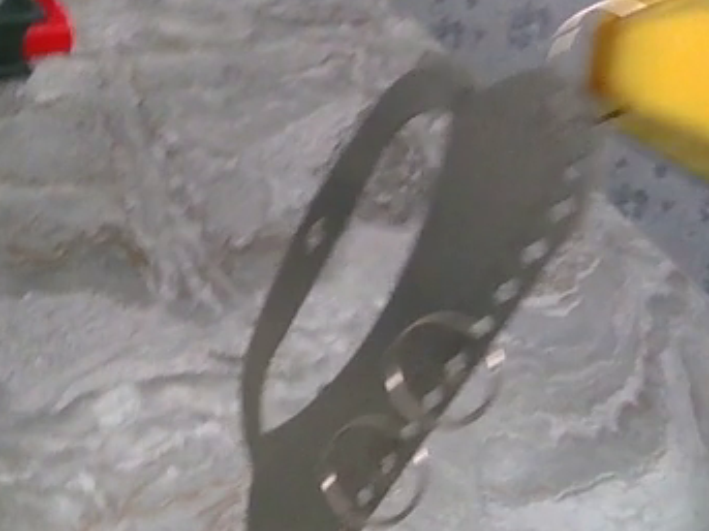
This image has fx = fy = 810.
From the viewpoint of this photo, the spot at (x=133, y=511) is thirty-three centimetres away.
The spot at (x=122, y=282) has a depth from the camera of thirty-nine centimetres.
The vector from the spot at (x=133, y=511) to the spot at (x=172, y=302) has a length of eleven centimetres.
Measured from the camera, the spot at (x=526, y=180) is seventeen centimetres away.
